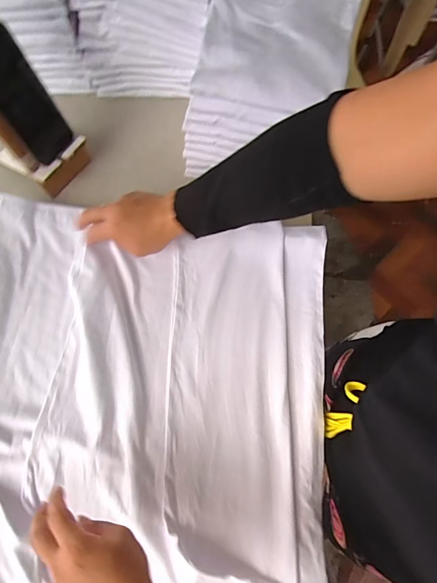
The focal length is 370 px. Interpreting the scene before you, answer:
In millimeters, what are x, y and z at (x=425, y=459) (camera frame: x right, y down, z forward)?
(155, 127, 279)

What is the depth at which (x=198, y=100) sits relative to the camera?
1.616ft

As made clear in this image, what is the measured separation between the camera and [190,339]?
53.1 cm

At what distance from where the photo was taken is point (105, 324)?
511 millimetres

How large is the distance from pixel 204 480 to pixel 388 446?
0.238 meters

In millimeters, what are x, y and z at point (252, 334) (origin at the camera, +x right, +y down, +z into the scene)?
(50, 65, 542)

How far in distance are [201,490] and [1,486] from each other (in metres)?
0.259

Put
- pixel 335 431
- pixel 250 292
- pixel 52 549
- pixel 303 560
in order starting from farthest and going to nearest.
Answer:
pixel 250 292 → pixel 335 431 → pixel 303 560 → pixel 52 549

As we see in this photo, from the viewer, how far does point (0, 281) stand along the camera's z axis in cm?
53.4

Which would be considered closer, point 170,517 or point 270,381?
point 170,517

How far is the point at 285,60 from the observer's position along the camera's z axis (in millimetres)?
483

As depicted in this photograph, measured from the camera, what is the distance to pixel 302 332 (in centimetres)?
54.2

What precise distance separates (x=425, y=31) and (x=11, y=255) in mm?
2246

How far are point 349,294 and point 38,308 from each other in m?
1.174

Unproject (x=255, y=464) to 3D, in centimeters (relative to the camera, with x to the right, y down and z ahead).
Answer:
(4.9, 22.9, 47.2)

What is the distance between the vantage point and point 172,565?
42.4cm

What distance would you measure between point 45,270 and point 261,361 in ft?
1.169

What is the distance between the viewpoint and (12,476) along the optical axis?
45.0 centimetres

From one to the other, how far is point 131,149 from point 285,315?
1.296ft

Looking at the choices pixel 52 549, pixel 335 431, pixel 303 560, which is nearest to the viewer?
pixel 52 549

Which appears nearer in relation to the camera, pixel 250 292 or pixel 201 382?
pixel 201 382

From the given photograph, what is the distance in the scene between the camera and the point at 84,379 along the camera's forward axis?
0.490m

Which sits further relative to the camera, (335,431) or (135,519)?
(335,431)
